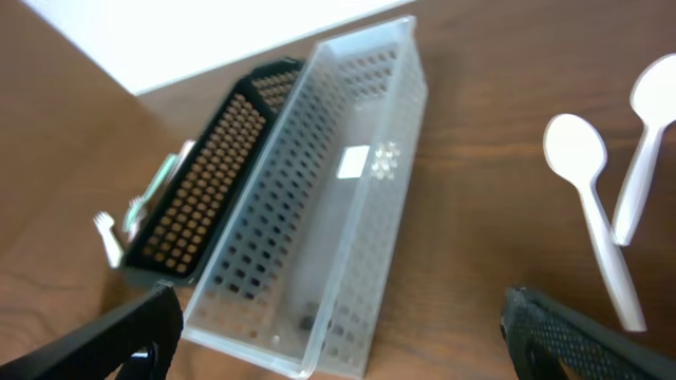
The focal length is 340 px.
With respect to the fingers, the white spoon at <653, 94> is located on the right.
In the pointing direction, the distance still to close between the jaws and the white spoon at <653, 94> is 207mm.
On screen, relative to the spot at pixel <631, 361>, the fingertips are higher.
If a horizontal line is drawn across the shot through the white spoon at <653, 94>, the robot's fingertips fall below it.
